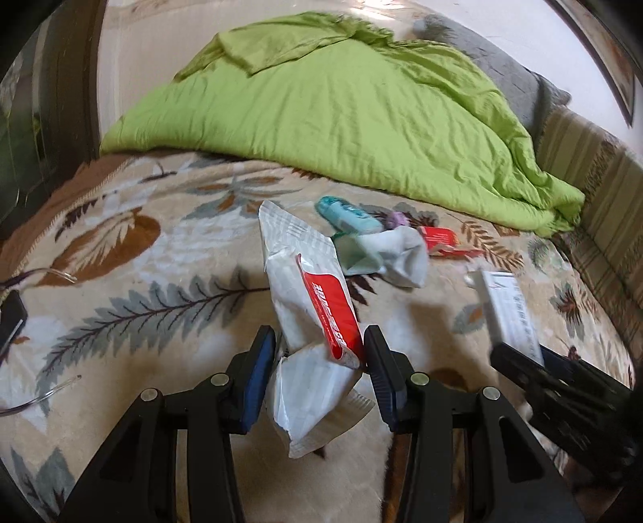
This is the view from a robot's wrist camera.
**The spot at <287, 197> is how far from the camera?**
13.4 inches

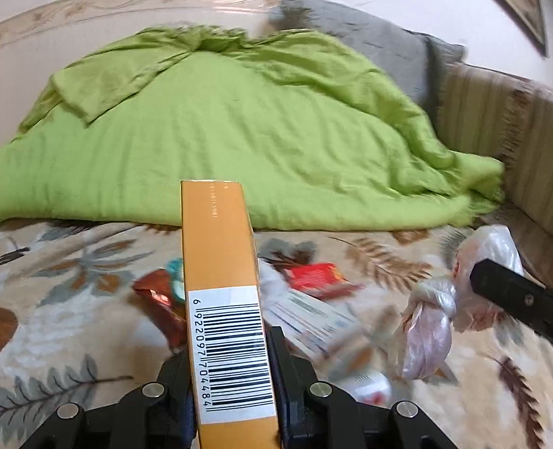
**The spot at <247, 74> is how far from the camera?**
24.3 inches

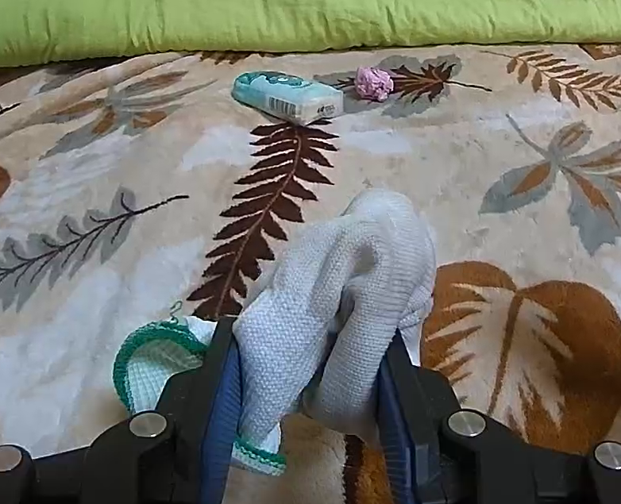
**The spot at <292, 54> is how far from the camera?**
19.3 inches

